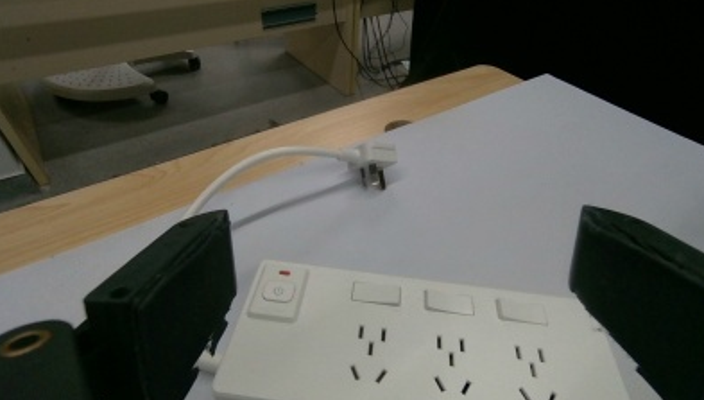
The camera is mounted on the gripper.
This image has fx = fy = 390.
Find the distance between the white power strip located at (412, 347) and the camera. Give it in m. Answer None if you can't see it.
0.212 meters

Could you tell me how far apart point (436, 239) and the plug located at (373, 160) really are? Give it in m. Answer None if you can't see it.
0.082 meters

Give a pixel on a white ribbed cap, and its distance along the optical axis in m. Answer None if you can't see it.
None

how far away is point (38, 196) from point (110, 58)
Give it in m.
0.491 meters

